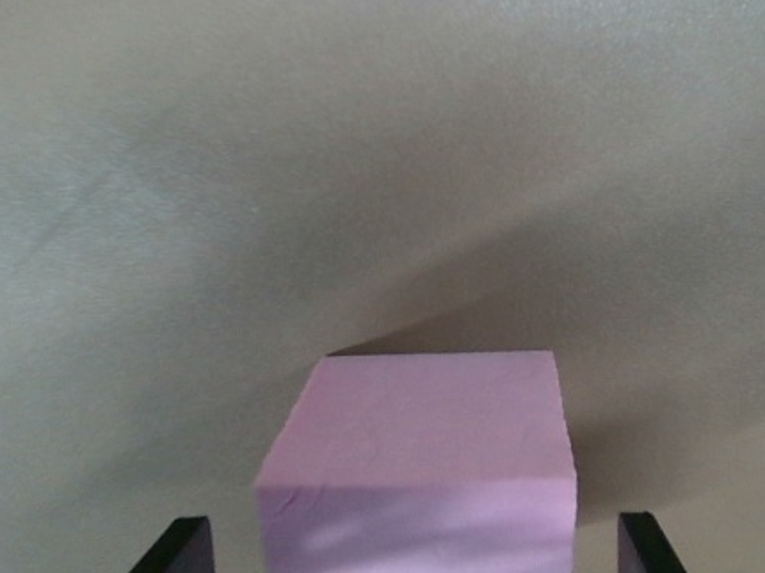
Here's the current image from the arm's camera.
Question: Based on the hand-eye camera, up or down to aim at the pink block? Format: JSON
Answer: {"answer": "up"}

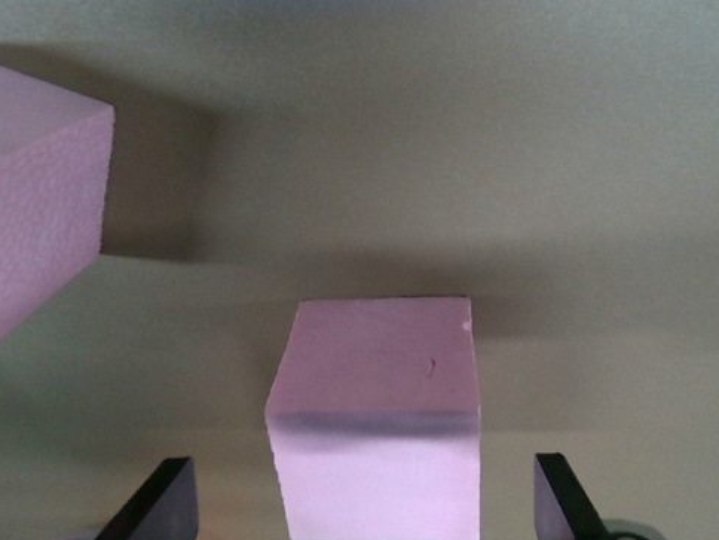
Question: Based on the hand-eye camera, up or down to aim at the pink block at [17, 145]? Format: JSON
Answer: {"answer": "up"}

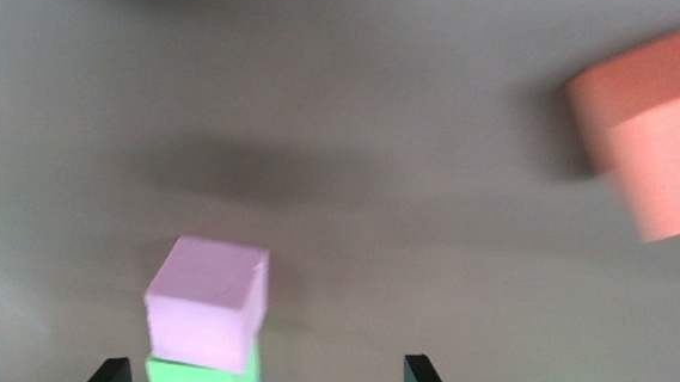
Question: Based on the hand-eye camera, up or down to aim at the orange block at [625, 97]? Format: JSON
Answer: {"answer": "up"}

